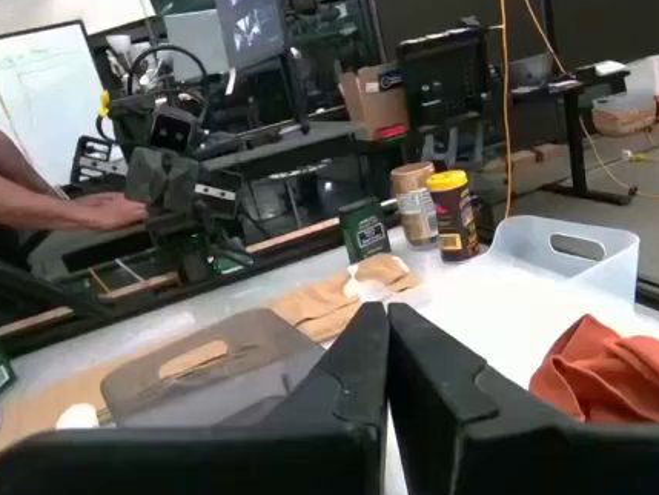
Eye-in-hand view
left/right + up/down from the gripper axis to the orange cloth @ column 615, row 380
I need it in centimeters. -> Move the gripper 13.6 cm right and 11.0 cm down.
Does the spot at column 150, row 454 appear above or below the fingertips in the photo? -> The spot at column 150, row 454 appears below the fingertips in the photo.
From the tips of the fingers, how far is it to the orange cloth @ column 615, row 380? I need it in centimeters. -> It measures 21.7 cm.
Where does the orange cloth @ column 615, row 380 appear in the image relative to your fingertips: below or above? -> In the image, the orange cloth @ column 615, row 380 is below the fingertips.
